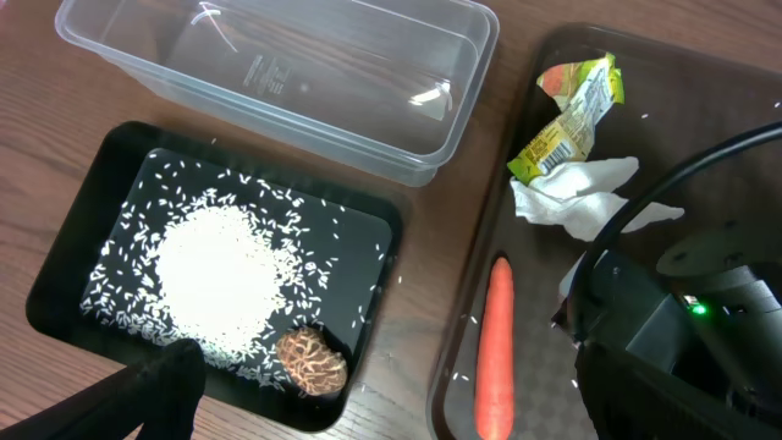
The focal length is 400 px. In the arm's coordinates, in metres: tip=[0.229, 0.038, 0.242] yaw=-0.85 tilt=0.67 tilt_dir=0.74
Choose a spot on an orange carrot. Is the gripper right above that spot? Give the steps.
Orange carrot: at (495, 348)
Going straight down, the gripper lands at: (396, 321)
Gap right in the picture: about 0.080 m
Gap up in the picture: about -0.020 m
Picture right, in the arm's axes = (cos(yaw), sin(yaw)) = (cos(-0.85), sin(-0.85)) = (0.660, -0.751)
Picture up, in the arm's axes = (-sin(yaw), cos(yaw)) = (0.751, 0.660)
Move = gap right * picture right + gap up * picture up = 0.080 * (0.660, -0.751) + (-0.020) * (0.751, 0.660) = (0.038, -0.073) m
Goal = tip + move = (0.229, 0.038) + (0.038, -0.073) = (0.267, -0.035) m
Length of the move = sqrt(0.038^2 + (-0.073)^2) = 0.082 m
Lined up (within 0.02 m)? 0.082 >= 0.02, so no
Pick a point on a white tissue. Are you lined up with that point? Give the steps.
White tissue: at (568, 197)
Going straight down, the gripper lands at: (396, 321)
Gap right in the picture: about 0.142 m
Gap up in the picture: about 0.101 m
Picture right, in the arm's axes = (cos(yaw), sin(yaw)) = (cos(-0.85), sin(-0.85)) = (0.660, -0.751)
Picture up, in the arm's axes = (-sin(yaw), cos(yaw)) = (0.751, 0.660)
Move = gap right * picture right + gap up * picture up = 0.142 * (0.660, -0.751) + 0.101 * (0.751, 0.660) = (0.170, -0.040) m
Goal = tip + move = (0.229, 0.038) + (0.170, -0.040) = (0.399, -0.002) m
Length of the move = sqrt(0.170^2 + (-0.040)^2) = 0.175 m
Lined up (within 0.02 m)? 0.175 >= 0.02, so no
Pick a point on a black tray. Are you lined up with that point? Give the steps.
Black tray: at (308, 414)
Going straight down, the gripper lands at: (396, 321)
Gap right in the picture: about -0.070 m
Gap up in the picture: about -0.075 m
Picture right, in the arm's axes = (cos(yaw), sin(yaw)) = (cos(-0.85), sin(-0.85)) = (0.660, -0.751)
Picture up, in the arm's axes = (-sin(yaw), cos(yaw)) = (0.751, 0.660)
Move = gap right * picture right + gap up * picture up = -0.070 * (0.660, -0.751) + (-0.075) * (0.751, 0.660) = (-0.103, 0.003) m
Goal = tip + move = (0.229, 0.038) + (-0.103, 0.003) = (0.126, 0.041) m
Length of the move = sqrt((-0.103)^2 + 0.003^2) = 0.103 m
Lined up (within 0.02 m)? 0.103 >= 0.02, so no
